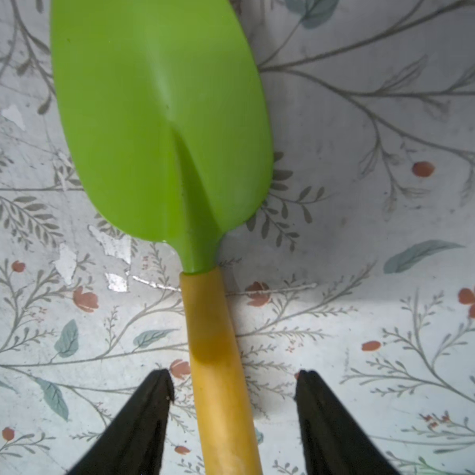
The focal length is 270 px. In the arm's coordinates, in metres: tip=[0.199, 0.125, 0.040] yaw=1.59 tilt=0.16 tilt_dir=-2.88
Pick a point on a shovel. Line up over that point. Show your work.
Shovel: pixel (164, 114)
Where the gripper would land: (240, 322)
Error right in the picture ≈ -0.027 m
Error up in the picture ≈ 0.086 m
Picture right, in the arm's axes = (cos(yaw), sin(yaw)) = (cos(1.59), sin(1.59)) = (-0.019, 1.000)
Picture up, in the arm's axes = (-sin(yaw), cos(yaw)) = (-1.000, -0.019)
Move = error right × picture right + error up × picture up = -0.027 × (-0.019, 1.000) + 0.086 × (-1.000, -0.019) = (-0.085, -0.029) m
Target = tip + move = (0.199, 0.125) + (-0.085, -0.029) = (0.114, 0.096) m
Length of the move = √((-0.085)² + (-0.029)²) = 0.090 m
Lined up before the move (within 0.02 m)? 0.090 ≥ 0.02, so no
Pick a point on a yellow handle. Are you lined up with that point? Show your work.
Yellow handle: pixel (222, 401)
Where the gripper would land: (240, 322)
Error right in the picture ≈ -0.006 m
Error up in the picture ≈ -0.020 m
Picture right, in the arm's axes = (cos(yaw), sin(yaw)) = (cos(1.59), sin(1.59)) = (-0.019, 1.000)
Picture up, in the arm's axes = (-sin(yaw), cos(yaw)) = (-1.000, -0.019)
Move = error right × picture right + error up × picture up = -0.006 × (-0.019, 1.000) + (-0.020) × (-1.000, -0.019) = (0.020, -0.006) m
Target = tip + move = (0.199, 0.125) + (0.020, -0.006) = (0.219, 0.119) m
Length of the move = √(0.020² + (-0.006)²) = 0.021 m
Lined up (within 0.02 m)? 0.021 ≥ 0.02, so no
